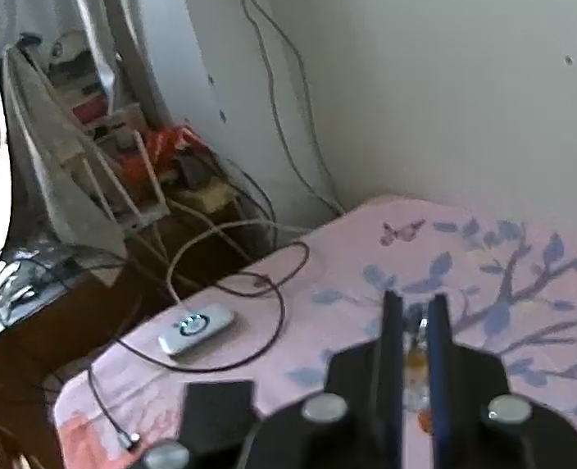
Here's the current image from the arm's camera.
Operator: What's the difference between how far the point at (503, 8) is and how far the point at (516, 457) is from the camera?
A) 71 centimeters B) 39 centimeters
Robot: B
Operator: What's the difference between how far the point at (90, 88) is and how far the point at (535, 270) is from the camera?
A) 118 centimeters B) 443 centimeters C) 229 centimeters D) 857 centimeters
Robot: A
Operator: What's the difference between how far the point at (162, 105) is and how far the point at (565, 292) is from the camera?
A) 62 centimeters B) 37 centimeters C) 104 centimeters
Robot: A
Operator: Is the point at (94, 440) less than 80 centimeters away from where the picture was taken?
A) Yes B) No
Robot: A
